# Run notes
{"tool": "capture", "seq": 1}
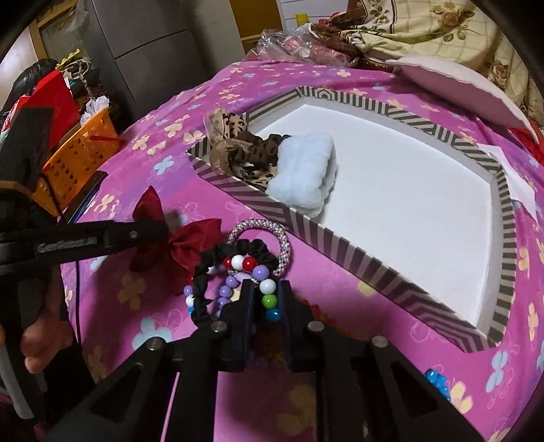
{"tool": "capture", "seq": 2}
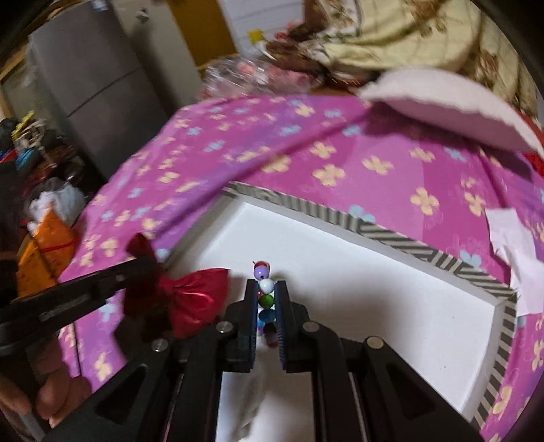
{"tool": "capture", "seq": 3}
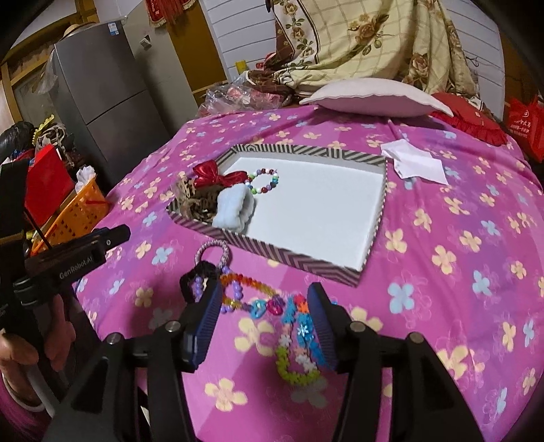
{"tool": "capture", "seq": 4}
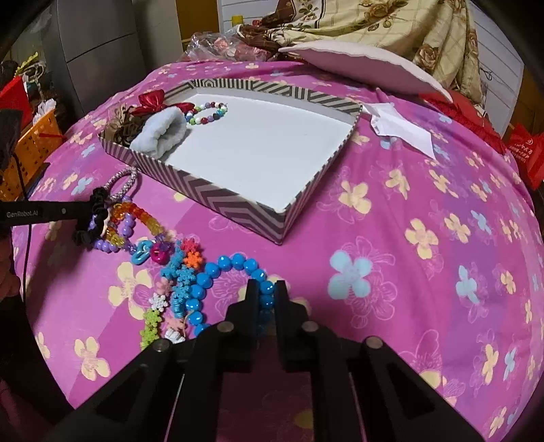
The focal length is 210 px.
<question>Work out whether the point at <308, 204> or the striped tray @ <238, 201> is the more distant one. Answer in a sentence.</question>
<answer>Between the point at <308, 204> and the striped tray @ <238, 201>, the greater distance from the camera belongs to the point at <308, 204>.</answer>
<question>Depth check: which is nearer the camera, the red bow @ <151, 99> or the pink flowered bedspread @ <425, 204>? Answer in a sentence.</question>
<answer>Looking at the red bow @ <151, 99> and the pink flowered bedspread @ <425, 204>, the camera sits closer to the pink flowered bedspread.</answer>
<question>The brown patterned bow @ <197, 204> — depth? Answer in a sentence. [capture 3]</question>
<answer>The camera is separated from the brown patterned bow @ <197, 204> by 31.3 cm.</answer>
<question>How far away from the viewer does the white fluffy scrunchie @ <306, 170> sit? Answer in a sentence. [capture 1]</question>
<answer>The camera is separated from the white fluffy scrunchie @ <306, 170> by 14.6 cm.</answer>
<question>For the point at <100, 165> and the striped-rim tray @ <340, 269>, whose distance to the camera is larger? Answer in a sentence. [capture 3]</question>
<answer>Of the pair the point at <100, 165> and the striped-rim tray @ <340, 269>, the one farther out is the point at <100, 165>.</answer>
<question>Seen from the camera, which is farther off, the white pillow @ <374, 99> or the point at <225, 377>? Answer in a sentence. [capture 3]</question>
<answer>From the camera's viewpoint, the farther of the white pillow @ <374, 99> and the point at <225, 377> is the white pillow @ <374, 99>.</answer>
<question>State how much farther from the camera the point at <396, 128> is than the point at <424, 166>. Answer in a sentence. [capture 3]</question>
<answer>Depth-wise, the point at <396, 128> exceeds the point at <424, 166> by 10.5 cm.</answer>
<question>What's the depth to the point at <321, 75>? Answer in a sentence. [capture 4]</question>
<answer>The depth of the point at <321, 75> is 41.6 cm.</answer>
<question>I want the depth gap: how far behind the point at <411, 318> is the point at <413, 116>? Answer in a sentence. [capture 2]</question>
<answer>Taking the point at <411, 318> as the reference, the point at <413, 116> is farther away by 11.0 cm.</answer>
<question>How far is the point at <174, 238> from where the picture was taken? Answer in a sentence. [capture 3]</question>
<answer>The distance between the lens and the point at <174, 238> is 33.9 cm.</answer>
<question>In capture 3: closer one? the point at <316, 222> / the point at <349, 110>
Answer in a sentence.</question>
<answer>Comparing how far the point at <316, 222> and the point at <349, 110> are from the camera, the nearer is the point at <316, 222>.</answer>
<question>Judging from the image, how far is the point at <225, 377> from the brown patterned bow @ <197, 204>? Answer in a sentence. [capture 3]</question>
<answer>The distance from the point at <225, 377> to the brown patterned bow @ <197, 204> is 24.5 cm.</answer>
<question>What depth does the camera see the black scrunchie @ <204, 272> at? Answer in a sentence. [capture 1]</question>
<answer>By my estimate, the black scrunchie @ <204, 272> is 13.0 cm from the camera.</answer>
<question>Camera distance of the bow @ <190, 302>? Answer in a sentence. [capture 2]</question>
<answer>The depth of the bow @ <190, 302> is 15.2 cm.</answer>
